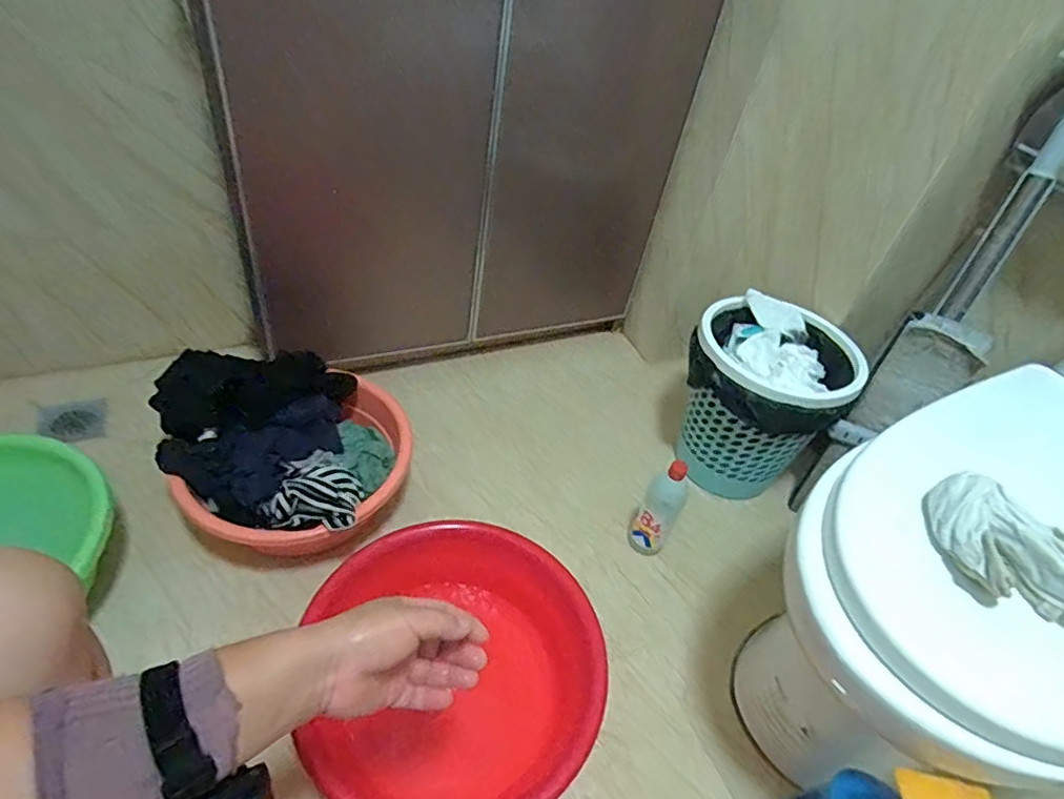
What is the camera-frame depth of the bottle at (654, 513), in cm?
93.1
